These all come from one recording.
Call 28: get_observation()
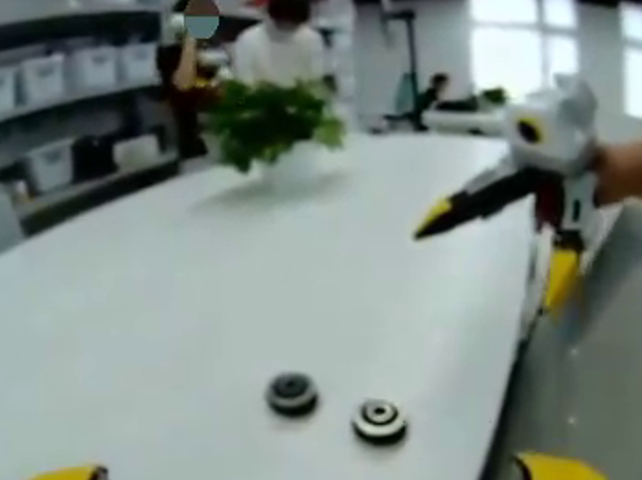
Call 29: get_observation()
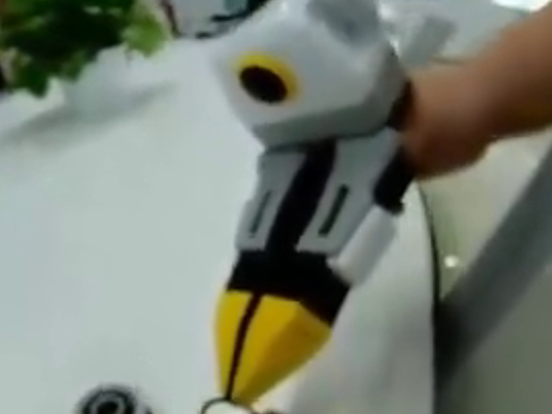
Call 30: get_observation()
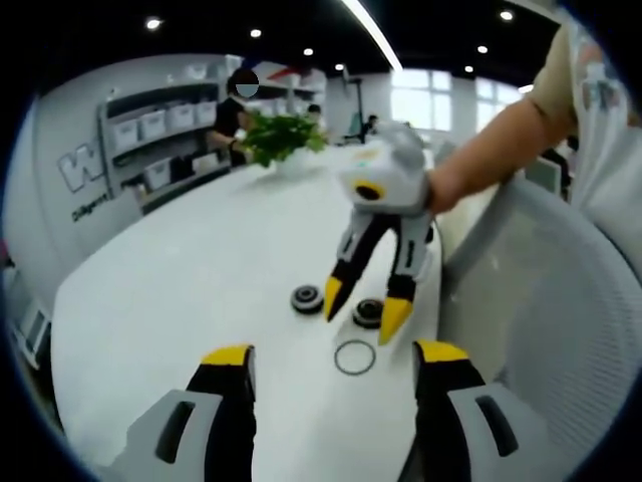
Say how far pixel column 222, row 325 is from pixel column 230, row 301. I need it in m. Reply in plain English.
Estimated: 0.05 meters.
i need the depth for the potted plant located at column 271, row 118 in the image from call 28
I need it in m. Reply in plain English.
About 0.88 meters from the camera.
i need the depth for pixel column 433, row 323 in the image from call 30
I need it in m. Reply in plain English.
0.23 meters, roughly.
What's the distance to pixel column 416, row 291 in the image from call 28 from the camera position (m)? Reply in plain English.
It's 0.48 meters away.
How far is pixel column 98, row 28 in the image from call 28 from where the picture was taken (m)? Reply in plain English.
About 2.03 meters from the camera.
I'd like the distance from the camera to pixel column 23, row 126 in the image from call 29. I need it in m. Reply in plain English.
Its depth is about 0.80 meters.
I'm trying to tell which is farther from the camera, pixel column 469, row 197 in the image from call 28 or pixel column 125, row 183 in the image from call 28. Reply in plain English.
The more distant is pixel column 125, row 183 in the image from call 28.
